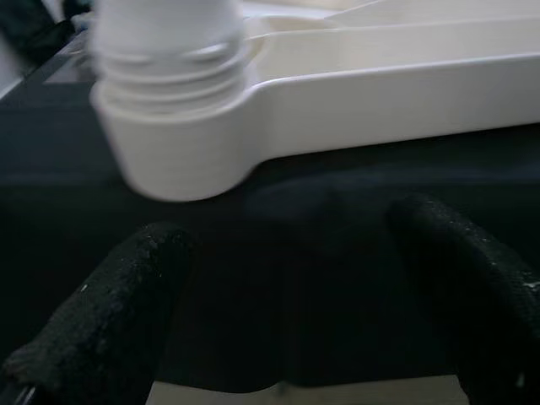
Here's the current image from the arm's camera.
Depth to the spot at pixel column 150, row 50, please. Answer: 129 mm
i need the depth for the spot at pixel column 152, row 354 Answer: 72 mm
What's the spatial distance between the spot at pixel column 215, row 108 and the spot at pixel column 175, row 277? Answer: 81 mm
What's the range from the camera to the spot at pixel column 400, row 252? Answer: 98 mm
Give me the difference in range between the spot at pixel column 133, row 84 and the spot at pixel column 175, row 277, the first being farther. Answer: 52 mm
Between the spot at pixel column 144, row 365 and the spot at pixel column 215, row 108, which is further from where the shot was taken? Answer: The spot at pixel column 215, row 108
